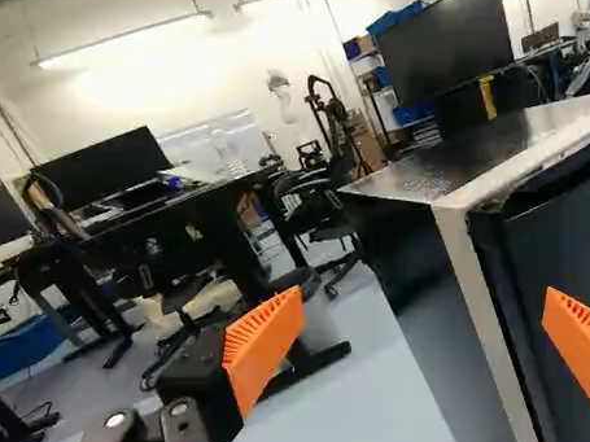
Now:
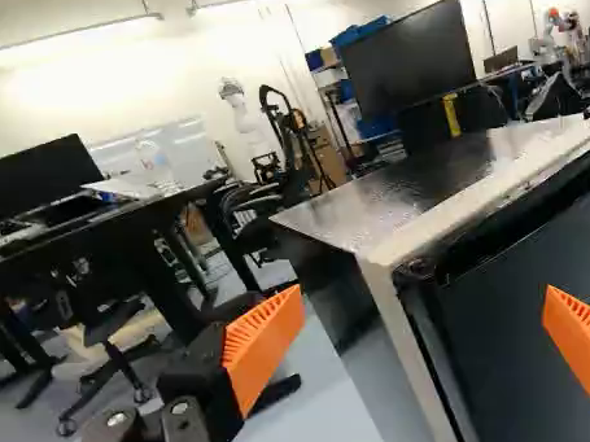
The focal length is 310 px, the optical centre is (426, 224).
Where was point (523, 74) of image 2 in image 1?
[564, 52]
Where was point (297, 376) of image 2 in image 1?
[347, 343]
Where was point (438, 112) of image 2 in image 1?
[475, 95]
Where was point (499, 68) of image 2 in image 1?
[539, 46]
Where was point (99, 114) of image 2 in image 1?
[160, 109]
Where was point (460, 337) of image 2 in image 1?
[519, 265]
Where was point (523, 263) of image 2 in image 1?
[571, 211]
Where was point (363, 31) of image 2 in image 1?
[399, 17]
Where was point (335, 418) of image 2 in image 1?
[382, 380]
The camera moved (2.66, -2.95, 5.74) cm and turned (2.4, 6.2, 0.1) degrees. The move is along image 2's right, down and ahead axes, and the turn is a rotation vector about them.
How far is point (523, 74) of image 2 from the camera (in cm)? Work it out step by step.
Match in image 1: (564, 52)
Lens distortion: small
With the camera's turn undone = (564, 52) rotated by (-2.4, -6.2, -0.1) degrees = (523, 75)
Shift in y = 75 - 74 = 1 px, too small to triangulate
Estimated depth: about 694.9 cm
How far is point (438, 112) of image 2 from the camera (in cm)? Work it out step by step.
Match in image 1: (475, 95)
Lens distortion: small
With the camera's turn undone = (475, 95) rotated by (-2.4, -6.2, -0.1) degrees = (440, 111)
Shift in x = 440 - 438 = 2 px, too small to triangulate
Estimated depth: about 388.7 cm
